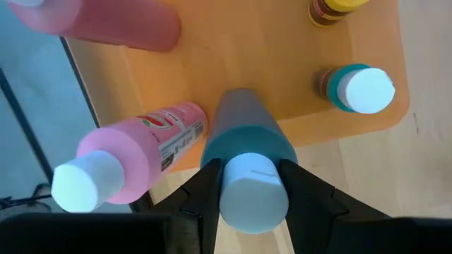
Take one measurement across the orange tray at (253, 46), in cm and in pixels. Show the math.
Real size ≈ 35.0 cm
Edges: (80, 73), (405, 73)
Apparent size = 405 − 80 = 325 px
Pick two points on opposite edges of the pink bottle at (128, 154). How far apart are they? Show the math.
Real size ≈ 4.6 cm
Edges: (118, 123), (141, 195)
Apparent size = √((141 − 118)² + (195 − 123)²) = 76 px
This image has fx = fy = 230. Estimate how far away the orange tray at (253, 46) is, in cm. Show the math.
Depth = focal length × real size / apparent size = 230 × 35.0 / 325 = 24.8 cm
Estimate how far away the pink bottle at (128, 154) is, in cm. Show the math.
Depth = focal length × real size / apparent size = 230 × 4.6 / 76 = 13.9 cm
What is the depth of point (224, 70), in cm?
24.5
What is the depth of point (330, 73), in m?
0.178
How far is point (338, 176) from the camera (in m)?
0.250
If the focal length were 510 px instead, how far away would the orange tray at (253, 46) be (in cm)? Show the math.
Depth = focal length × real size / apparent size = 510 × 35.0 / 325 = 54.9 cm
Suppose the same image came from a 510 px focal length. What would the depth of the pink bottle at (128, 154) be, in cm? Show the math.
Depth = focal length × real size / apparent size = 510 × 4.6 / 76 = 30.9 cm
